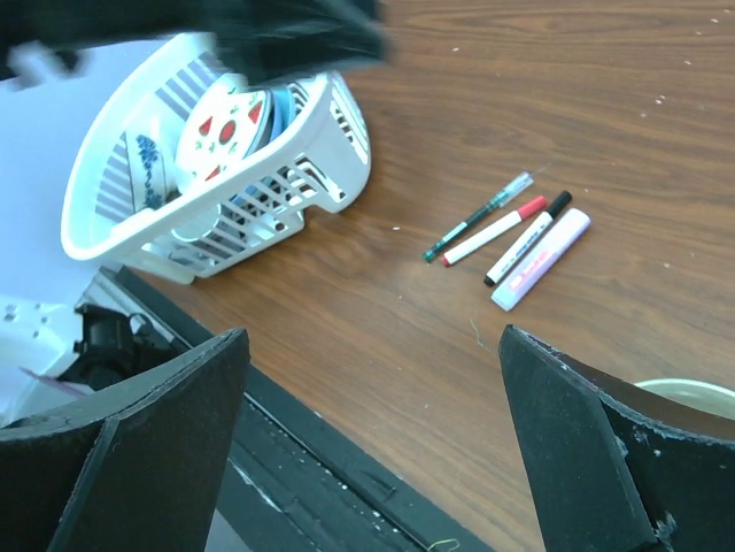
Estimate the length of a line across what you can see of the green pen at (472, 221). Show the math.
Actual size ~ 14.5 cm
Opposite edges: (425, 260), (530, 175)
Size in the image = sqrt((530 - 425)**2 + (260 - 175)**2) = 135 px
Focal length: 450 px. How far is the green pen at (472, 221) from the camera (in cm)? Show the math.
Depth = focal length * actual size / size in the image = 450 * 14.5 / 135 = 48.3 cm
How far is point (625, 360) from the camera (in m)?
0.379
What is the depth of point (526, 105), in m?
0.522
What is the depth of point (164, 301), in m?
0.681
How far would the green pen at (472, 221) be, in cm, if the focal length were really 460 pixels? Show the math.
Depth = focal length * actual size / size in the image = 460 * 14.5 / 135 = 49.4 cm
